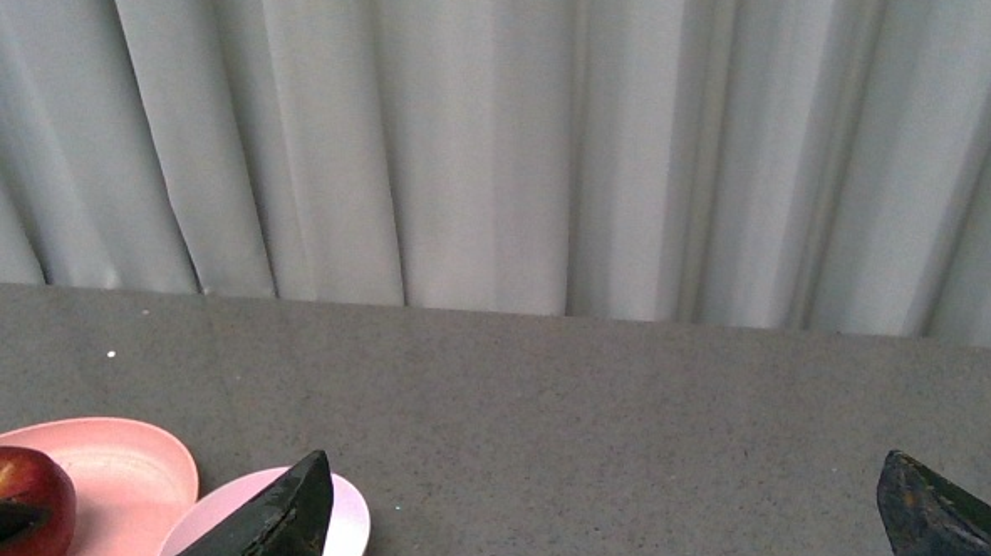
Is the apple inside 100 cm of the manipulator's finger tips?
yes
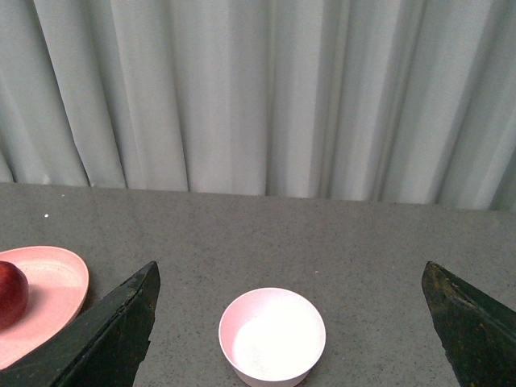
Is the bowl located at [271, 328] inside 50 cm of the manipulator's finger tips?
yes
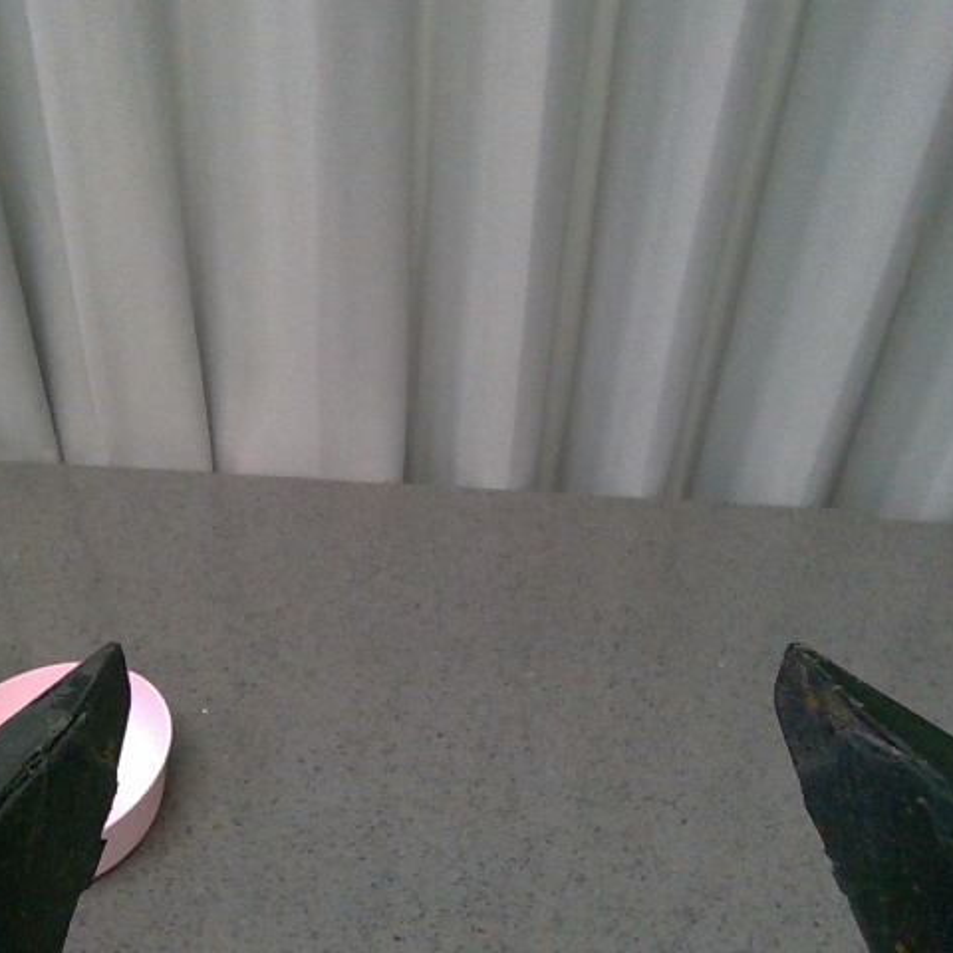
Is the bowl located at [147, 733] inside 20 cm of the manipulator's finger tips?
no
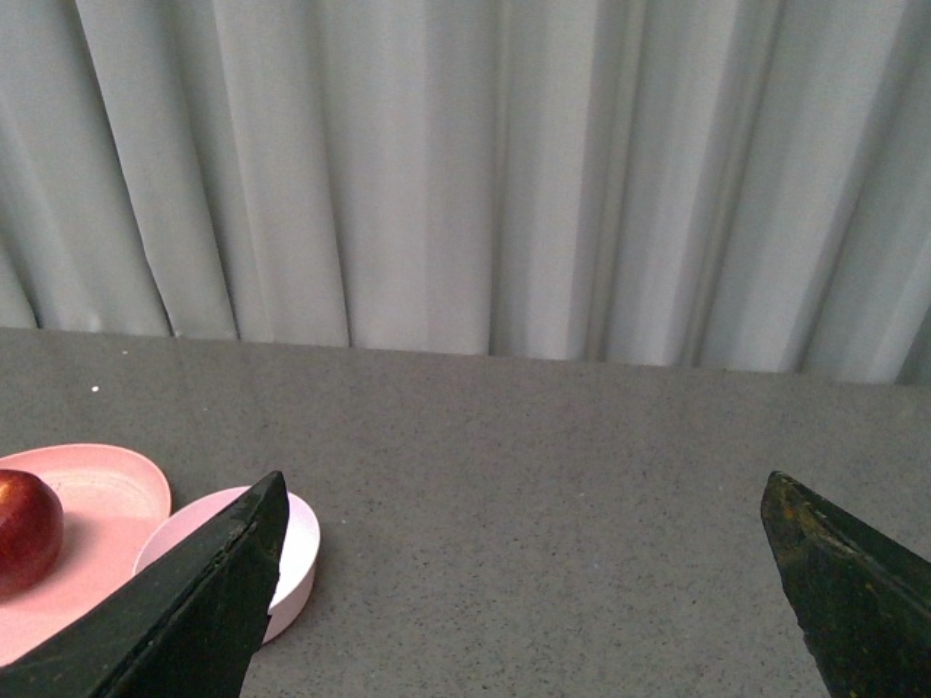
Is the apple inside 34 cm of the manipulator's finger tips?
no
